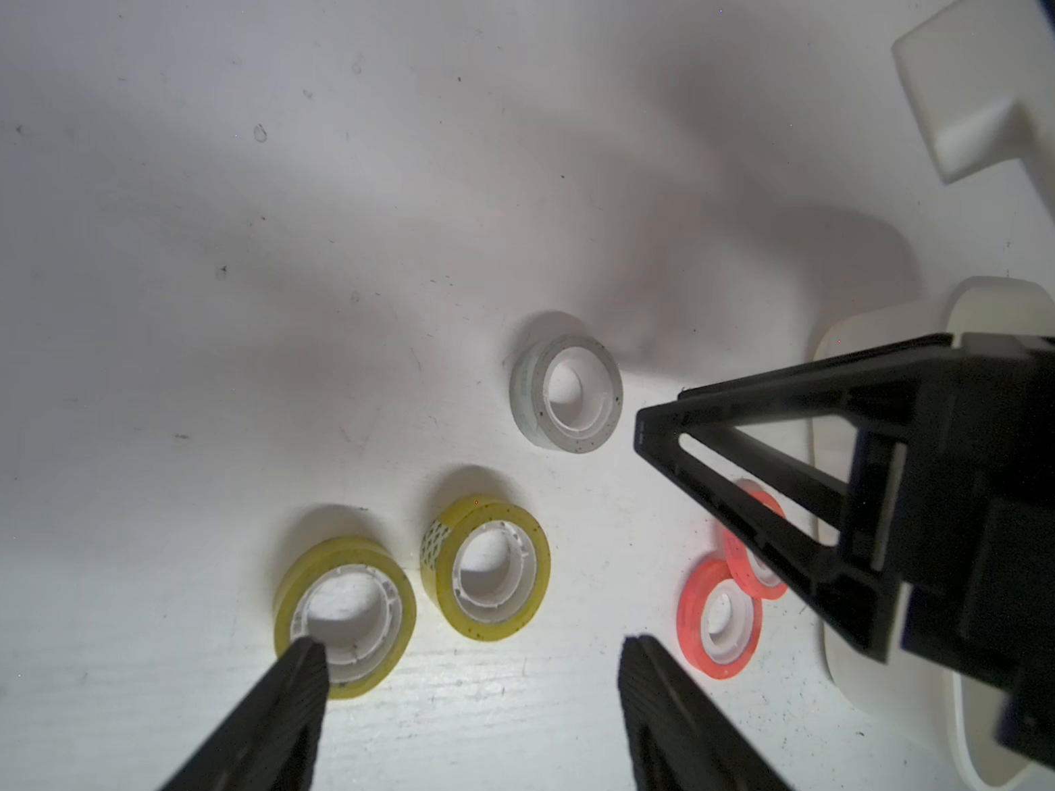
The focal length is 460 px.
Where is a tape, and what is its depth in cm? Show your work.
Location: (486, 598)
Endpoints: (446, 509), (529, 621)
Apparent size = √((529 − 446)² + (621 − 509)²) = 139 px
True size ≈ 5.1 cm
Distance = focal length × true size / apparent size = 460 × 5.1 / 139 = 16.9 cm
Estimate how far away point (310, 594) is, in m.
0.148
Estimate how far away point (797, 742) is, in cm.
26.3
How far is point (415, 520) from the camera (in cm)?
17.6
